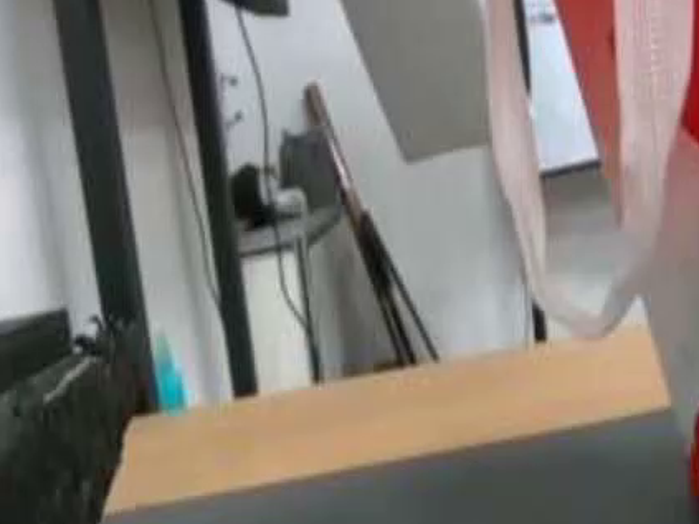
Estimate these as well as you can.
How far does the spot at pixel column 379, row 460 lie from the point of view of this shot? 1.9 ft.
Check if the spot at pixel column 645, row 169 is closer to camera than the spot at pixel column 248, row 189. Yep.
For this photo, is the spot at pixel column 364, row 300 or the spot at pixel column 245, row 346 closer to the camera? The spot at pixel column 245, row 346.
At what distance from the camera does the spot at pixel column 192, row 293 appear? 4.5 ft.
